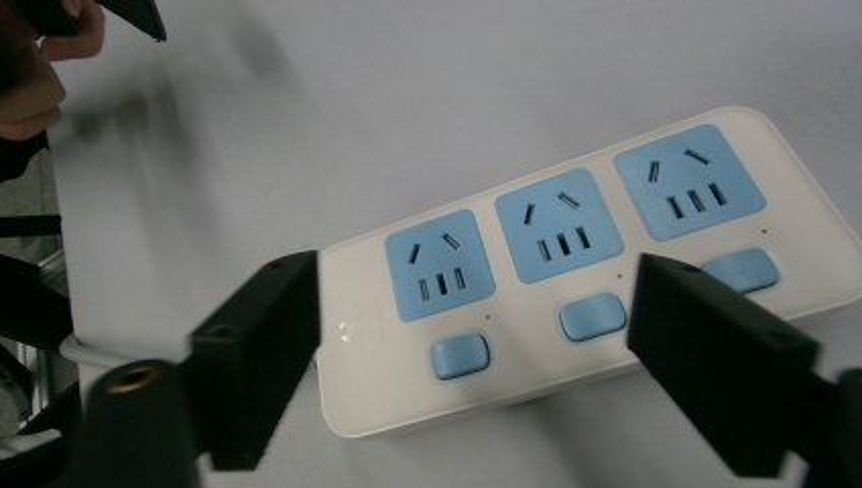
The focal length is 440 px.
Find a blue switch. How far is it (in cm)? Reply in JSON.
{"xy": [458, 356], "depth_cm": 13.9}
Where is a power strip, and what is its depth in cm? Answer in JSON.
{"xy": [570, 253], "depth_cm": 14.2}
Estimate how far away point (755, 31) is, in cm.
18.5
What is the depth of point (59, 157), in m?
0.306
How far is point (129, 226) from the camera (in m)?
0.256
